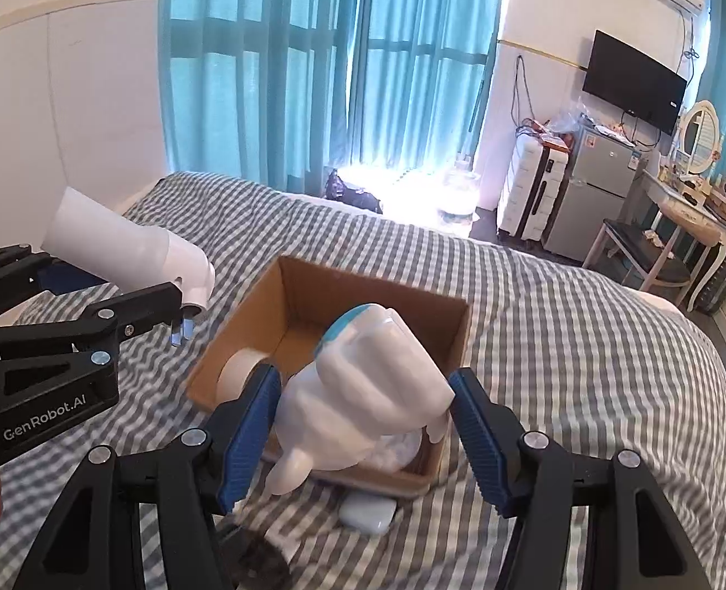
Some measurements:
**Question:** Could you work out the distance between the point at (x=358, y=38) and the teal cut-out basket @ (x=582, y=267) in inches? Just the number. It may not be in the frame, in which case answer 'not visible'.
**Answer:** not visible

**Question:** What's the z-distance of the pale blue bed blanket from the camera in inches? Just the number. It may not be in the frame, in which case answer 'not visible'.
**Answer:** not visible

**Question:** Can you see the pale blue case?
**Answer:** yes

**Question:** Find the white figurine and give the pixel. It may not be in the frame, in which case answer 'not visible'.
**Answer:** (x=366, y=388)

